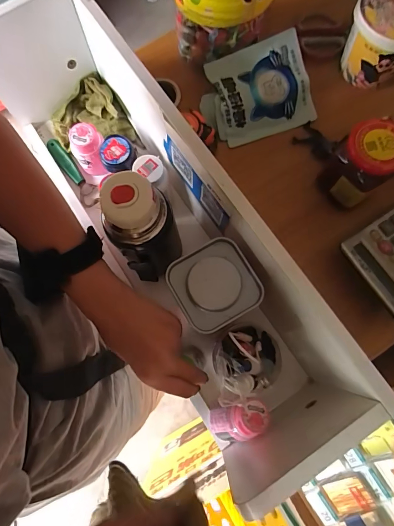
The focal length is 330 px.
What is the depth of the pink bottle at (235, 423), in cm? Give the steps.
Edge pixels: (209, 428), (269, 415)
Actual size across the line of sight ≈ 7.3 cm
Size in pixels = √((269 − 209)² + (428 − 415)²) = 61 px
Distance = focal length × actual size / size in pixels = 330 × 7.3 / 61 = 39.5 cm
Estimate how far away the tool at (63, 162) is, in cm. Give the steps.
Edge pixels: (48, 140), (81, 184)
Actual size across the line of sight ≈ 8.8 cm
Size in pixels = √((81 − 48)² + (184 − 140)²) = 55 px
Distance = focal length × actual size / size in pixels = 330 × 8.8 / 55 = 52.8 cm
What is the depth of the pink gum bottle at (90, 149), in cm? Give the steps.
Edge pixels: (84, 122), (92, 176)
Actual size across the line of sight ≈ 8.1 cm
Size in pixels = √((92 − 84)² + (176 − 122)²) = 55 px
Distance = focal length × actual size / size in pixels = 330 × 8.1 / 55 = 48.6 cm
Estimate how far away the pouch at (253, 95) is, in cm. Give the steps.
Edge pixels: (215, 104), (307, 74)
Actual size across the line of sight ≈ 14.4 cm
Size in pixels = √((307 − 215)² + (104 − 74)²) = 97 px
Distance = focal length × actual size / size in pixels = 330 × 14.4 / 97 = 49.0 cm
